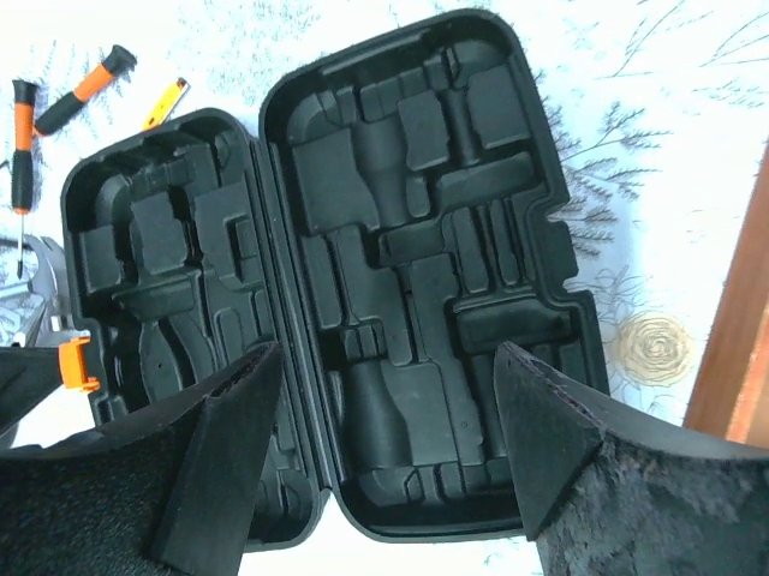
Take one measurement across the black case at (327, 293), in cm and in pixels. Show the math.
Physical span ≈ 25.0 cm
Opposite edges: (278, 84), (386, 540)
Apparent span = sqrt((386 - 278)^2 + (540 - 84)^2) = 469 px
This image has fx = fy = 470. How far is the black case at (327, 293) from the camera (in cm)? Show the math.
Distance = focal length * physical span / apparent span = 470 * 25.0 / 469 = 25.1 cm
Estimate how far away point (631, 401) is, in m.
0.237
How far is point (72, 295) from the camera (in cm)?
30.6
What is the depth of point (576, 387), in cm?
10.2
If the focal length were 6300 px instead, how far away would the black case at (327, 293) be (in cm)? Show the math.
Distance = focal length * physical span / apparent span = 6300 * 25.0 / 469 = 335.8 cm
